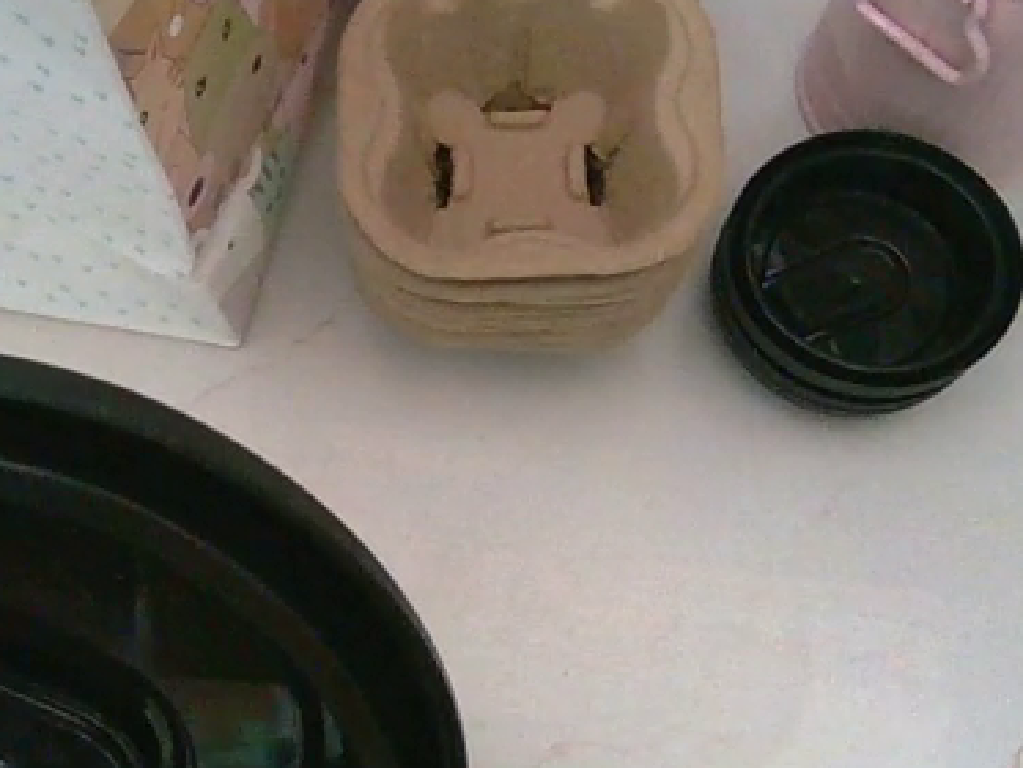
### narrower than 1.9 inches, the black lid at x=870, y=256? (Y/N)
N

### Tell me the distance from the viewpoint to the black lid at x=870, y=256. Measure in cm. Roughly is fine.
35 centimetres

